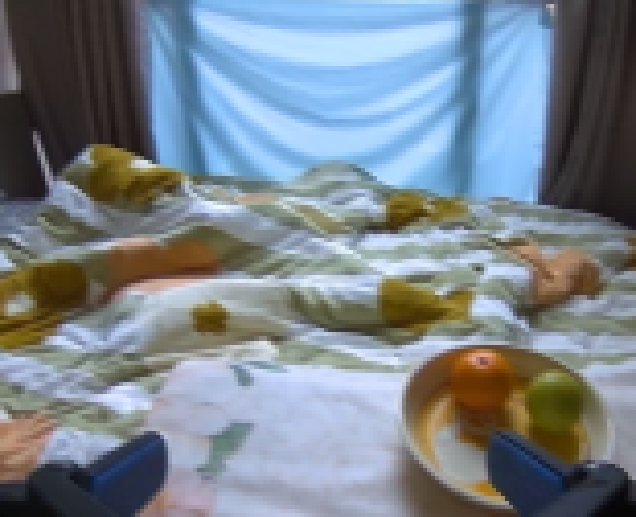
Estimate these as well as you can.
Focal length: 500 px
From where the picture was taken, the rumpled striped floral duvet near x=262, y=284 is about 35 in away.
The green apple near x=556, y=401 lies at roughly 15 in from the camera.
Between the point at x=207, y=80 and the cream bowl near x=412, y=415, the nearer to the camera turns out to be the cream bowl near x=412, y=415.
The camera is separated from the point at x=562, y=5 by 45 in.
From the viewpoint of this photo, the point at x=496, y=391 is 16 in away.
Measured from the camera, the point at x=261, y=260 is 39 in away.
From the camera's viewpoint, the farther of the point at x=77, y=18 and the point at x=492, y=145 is the point at x=492, y=145.
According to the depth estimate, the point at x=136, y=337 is 31 in from the camera.
